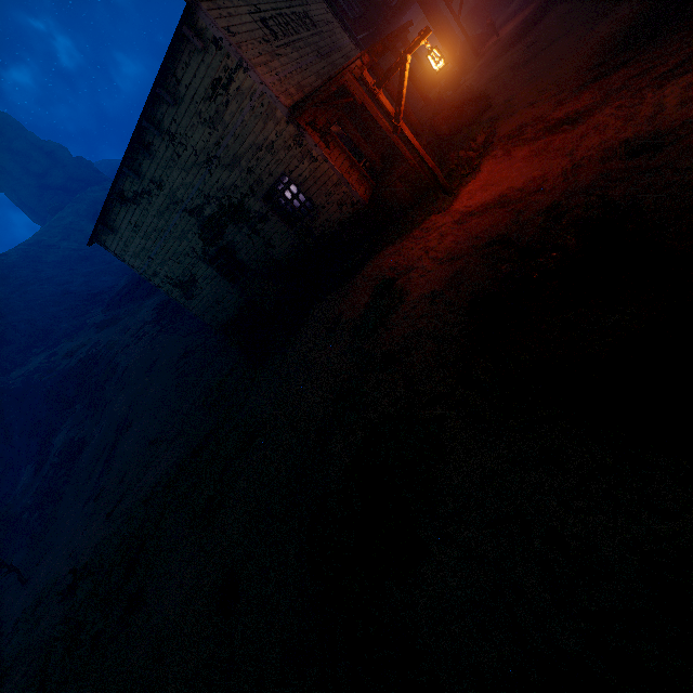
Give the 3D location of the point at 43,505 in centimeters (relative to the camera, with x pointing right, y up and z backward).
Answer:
(-2029, -1064, -2323)

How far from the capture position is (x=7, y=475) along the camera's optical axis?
95.7ft

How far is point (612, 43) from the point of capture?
25.5 ft

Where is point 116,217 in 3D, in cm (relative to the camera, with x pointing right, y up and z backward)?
(-881, 495, -1327)

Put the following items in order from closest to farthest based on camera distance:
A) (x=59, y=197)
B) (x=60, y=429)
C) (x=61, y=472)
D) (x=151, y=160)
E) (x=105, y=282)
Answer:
(x=151, y=160) → (x=61, y=472) → (x=60, y=429) → (x=105, y=282) → (x=59, y=197)

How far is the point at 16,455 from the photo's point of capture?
95.8 ft

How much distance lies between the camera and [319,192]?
10695 mm

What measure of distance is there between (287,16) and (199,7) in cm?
487

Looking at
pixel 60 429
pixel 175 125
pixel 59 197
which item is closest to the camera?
pixel 175 125

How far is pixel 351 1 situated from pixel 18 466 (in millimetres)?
41009

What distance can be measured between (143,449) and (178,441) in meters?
4.33

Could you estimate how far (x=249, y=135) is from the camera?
32.8 feet

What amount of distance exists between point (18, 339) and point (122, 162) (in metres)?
40.3

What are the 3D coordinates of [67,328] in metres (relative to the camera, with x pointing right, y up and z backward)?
(-30.50, 1.95, -37.91)

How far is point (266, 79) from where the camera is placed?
9133 millimetres

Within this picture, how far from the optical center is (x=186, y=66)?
912cm

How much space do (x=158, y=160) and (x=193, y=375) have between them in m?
11.2

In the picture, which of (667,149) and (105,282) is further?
(105,282)

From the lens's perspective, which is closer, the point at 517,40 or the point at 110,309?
the point at 517,40

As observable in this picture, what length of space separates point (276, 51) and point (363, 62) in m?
3.71

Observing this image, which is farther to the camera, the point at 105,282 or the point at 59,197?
the point at 59,197

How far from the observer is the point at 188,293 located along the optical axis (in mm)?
15406

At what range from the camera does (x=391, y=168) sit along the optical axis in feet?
37.4
